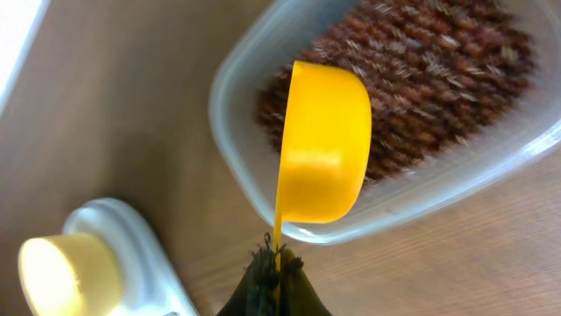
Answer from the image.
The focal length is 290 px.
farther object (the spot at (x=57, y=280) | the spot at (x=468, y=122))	spot at (x=57, y=280)
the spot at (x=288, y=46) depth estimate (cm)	16.2
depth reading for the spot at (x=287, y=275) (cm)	7.2
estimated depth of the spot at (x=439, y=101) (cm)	14.1
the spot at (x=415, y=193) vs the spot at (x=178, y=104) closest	spot at (x=415, y=193)
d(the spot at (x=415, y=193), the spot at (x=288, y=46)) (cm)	10.4
